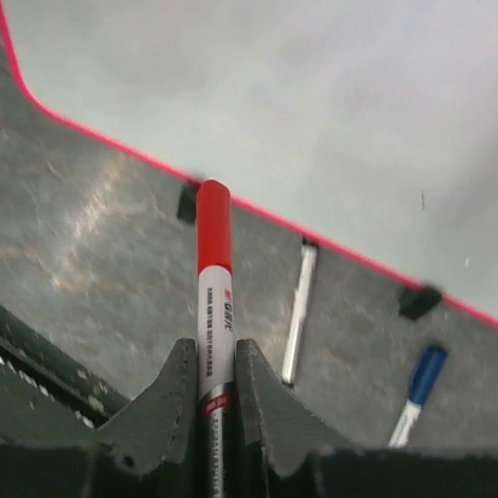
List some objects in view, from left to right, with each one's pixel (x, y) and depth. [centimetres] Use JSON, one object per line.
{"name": "white marker", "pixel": [309, 251], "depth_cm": 33.0}
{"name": "blue and white marker", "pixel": [432, 361], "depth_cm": 33.7}

